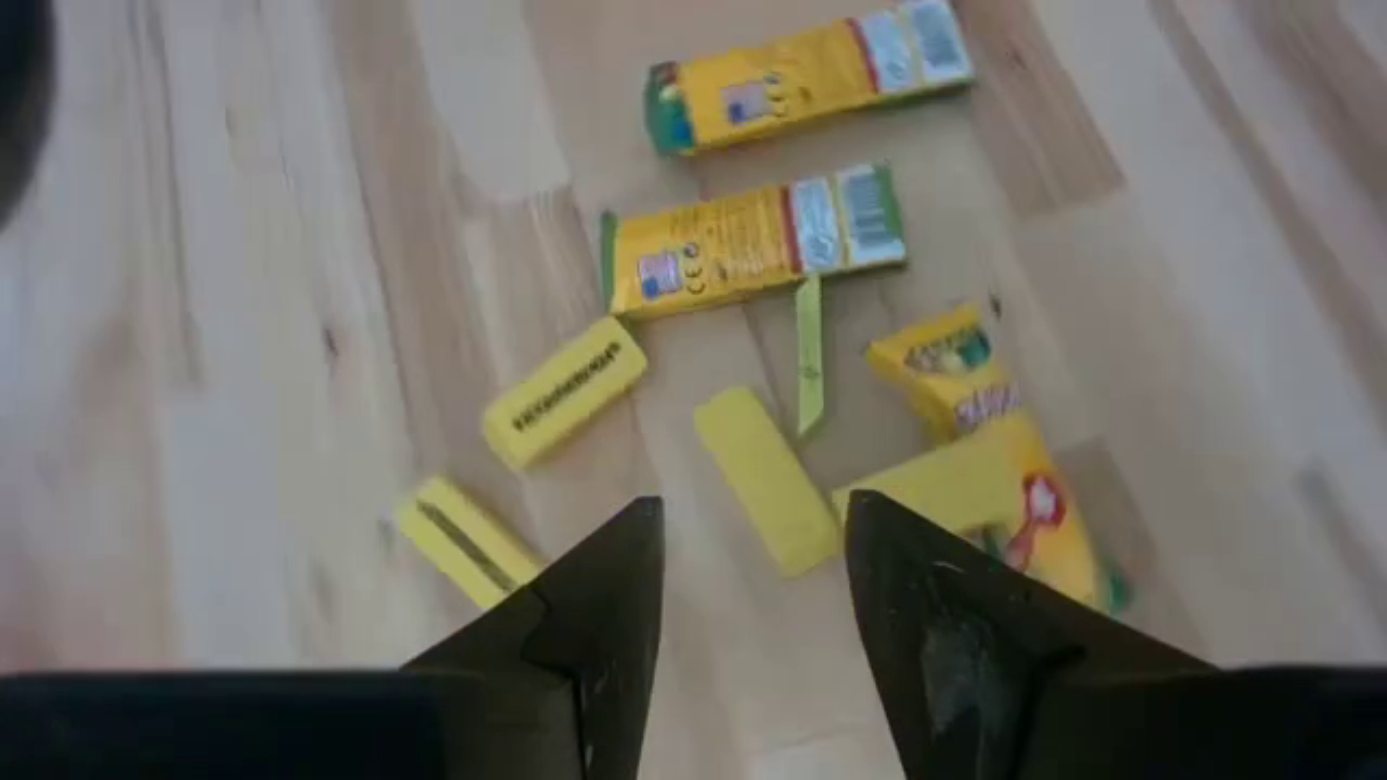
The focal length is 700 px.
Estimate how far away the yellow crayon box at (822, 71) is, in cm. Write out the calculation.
Real size ≈ 11.4 cm
Edge pixels: (647, 116), (960, 37)
Size in the image = √((960 − 647)² + (116 − 37)²) = 323 px
Depth = focal length × real size / size in the image = 700 × 11.4 / 323 = 24.7 cm
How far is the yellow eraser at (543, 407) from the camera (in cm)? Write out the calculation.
Real size ≈ 6.0 cm
Edge pixels: (492, 448), (632, 339)
Size in the image = √((632 − 492)² + (448 − 339)²) = 177 px
Depth = focal length × real size / size in the image = 700 × 6.0 / 177 = 23.7 cm
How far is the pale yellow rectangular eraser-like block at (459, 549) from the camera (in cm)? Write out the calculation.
Real size ≈ 2.2 cm
Edge pixels: (442, 568), (490, 516)
Size in the image = √((490 − 442)² + (568 − 516)²) = 71 px
Depth = focal length × real size / size in the image = 700 × 2.2 / 71 = 21.7 cm
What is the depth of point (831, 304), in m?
0.24
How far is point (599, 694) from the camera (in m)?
0.06
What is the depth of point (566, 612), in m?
0.07
